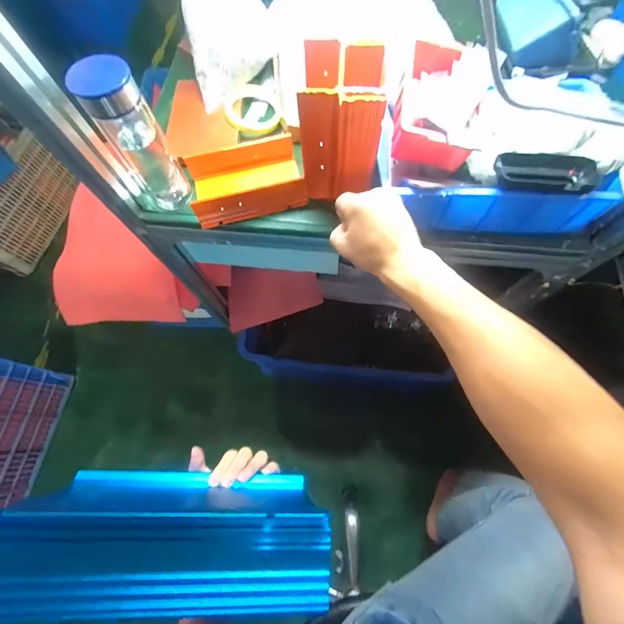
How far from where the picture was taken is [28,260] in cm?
132.7

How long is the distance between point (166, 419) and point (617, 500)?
110.0cm

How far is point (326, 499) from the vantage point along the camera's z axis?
3.299 feet

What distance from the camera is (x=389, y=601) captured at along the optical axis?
17.62 inches

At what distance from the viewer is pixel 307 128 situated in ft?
1.25

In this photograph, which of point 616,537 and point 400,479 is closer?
point 616,537

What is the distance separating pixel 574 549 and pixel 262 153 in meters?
0.56

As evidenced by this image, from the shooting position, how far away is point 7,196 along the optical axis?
1.16 m

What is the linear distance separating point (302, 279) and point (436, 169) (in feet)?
1.52

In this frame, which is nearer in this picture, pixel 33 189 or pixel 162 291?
pixel 162 291

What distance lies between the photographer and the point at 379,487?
97.3cm

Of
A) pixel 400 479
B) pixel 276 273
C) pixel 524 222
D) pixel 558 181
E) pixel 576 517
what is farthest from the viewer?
pixel 400 479

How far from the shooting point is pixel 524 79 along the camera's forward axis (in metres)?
0.42

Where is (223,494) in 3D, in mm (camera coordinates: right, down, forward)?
(-116, 240, 411)

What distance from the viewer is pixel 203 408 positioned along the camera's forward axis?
1.07 m

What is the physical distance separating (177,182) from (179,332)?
67.0cm

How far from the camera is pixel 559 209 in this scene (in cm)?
40.6

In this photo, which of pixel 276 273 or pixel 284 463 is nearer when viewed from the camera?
pixel 276 273

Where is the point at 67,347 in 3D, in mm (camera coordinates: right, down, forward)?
(-980, 143, 1262)

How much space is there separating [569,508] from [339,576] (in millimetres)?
966

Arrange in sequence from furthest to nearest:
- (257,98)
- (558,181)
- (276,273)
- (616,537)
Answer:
(276,273)
(257,98)
(558,181)
(616,537)

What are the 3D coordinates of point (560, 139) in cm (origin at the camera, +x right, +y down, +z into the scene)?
(30.3, -21.0, 38.4)

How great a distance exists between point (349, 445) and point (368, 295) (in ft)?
1.81
